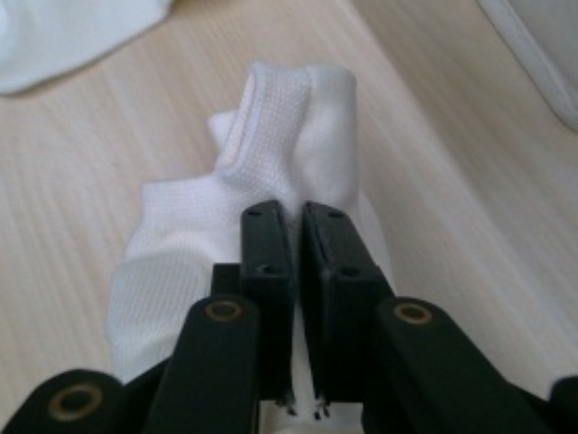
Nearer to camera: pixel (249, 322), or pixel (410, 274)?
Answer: pixel (249, 322)
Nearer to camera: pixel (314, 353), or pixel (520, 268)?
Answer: pixel (314, 353)
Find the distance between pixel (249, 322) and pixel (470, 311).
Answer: ~114 mm
